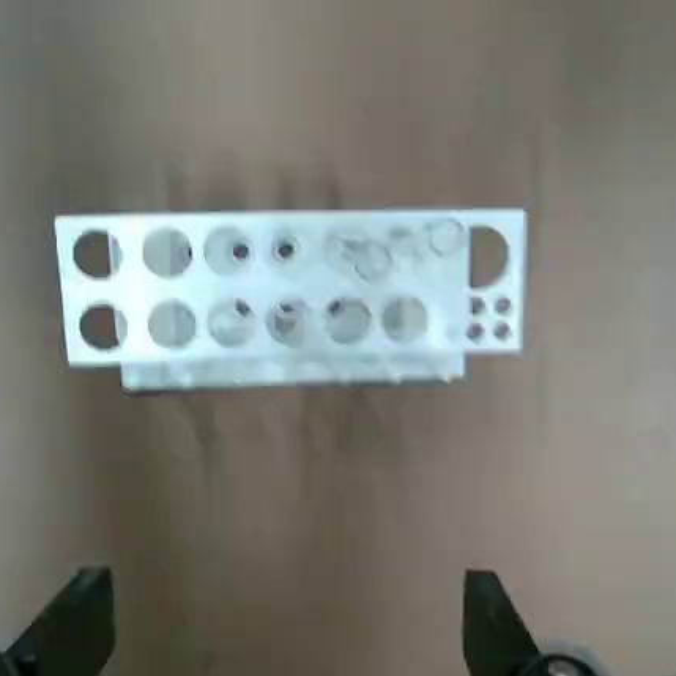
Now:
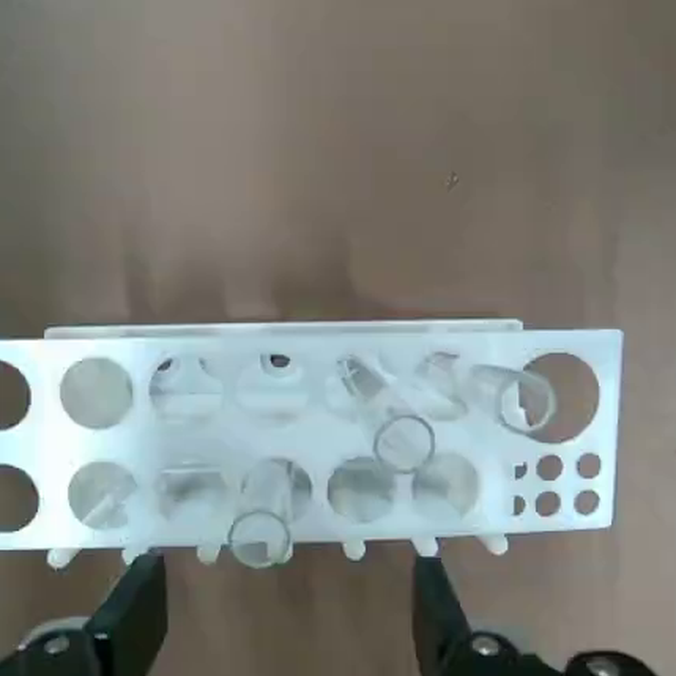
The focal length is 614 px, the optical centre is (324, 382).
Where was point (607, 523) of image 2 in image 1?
[519, 347]
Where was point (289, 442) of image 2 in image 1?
[298, 287]
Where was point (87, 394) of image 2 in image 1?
[160, 256]
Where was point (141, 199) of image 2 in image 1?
[179, 128]
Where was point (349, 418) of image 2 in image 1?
[339, 271]
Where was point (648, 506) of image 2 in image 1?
[566, 368]
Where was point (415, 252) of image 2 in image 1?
[387, 170]
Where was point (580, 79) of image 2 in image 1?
[512, 35]
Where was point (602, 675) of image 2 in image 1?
on the gripper
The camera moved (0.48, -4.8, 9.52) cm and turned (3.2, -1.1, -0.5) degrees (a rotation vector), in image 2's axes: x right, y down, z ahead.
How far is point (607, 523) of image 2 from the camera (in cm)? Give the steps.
Same point in image 1: (519, 347)
Lens distortion: small
Corrected for the turn = (519, 347) rotated by (-3.2, 1.1, 0.5) degrees = (532, 383)
Parallax in y = 383 - 523 = -140 px
Pixels from centre = 383 - 382 = 1 px
Depth = (focal length · move down - pixels from centre · move ahead) / parallax = (614 · (-4.8) - 1 · 9.52) / (-140) = (-2947.2 - 9.52) / (-140) = -2956.72 / (-140) = 21.1 cm
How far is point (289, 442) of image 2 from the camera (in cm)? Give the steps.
Same point in image 1: (298, 287)
Lens distortion: small
Corrected for the turn = (298, 287) rotated by (-3.2, 1.1, 0.5) degrees = (311, 322)
Parallax in y = 322 - 442 = -120 px
Pixels from centre = 322 - 382 = -60 px
Depth = (focal length · move down - pixels from centre · move ahead) / parallax = (614 · (-4.8) - (-60) · 9.52) / (-120) = (-2947.2 - (-571.2)) / (-120) = -2376 / (-120) = 19.8 cm
